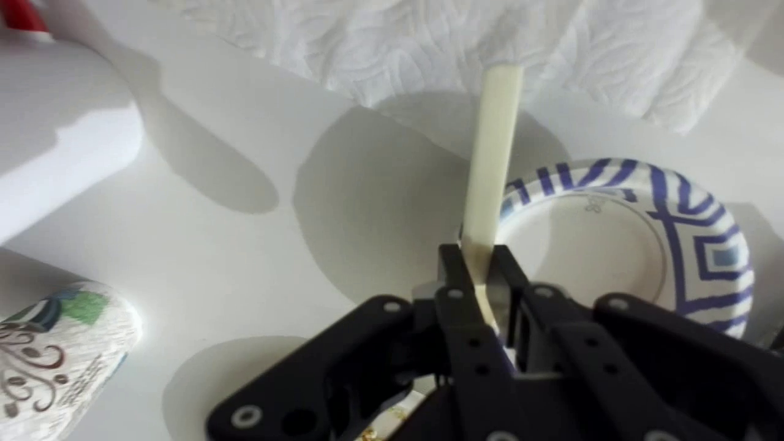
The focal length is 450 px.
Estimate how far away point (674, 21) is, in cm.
19.3
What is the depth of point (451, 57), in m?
0.211
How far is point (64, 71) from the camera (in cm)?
20.9
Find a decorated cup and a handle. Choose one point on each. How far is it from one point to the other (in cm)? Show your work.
Decorated cup: at (60, 361), depth ≈ 25.1 cm
Handle: at (493, 147), depth ≈ 14.5 cm
Difference in the image plane ≈ 24.0 cm
Depth difference = 25.1 − 14.5 = 10.6 cm
Distance = √(difference in the image plane² + depth difference²) = √(24.0² + 10.6²) = 26.2 cm
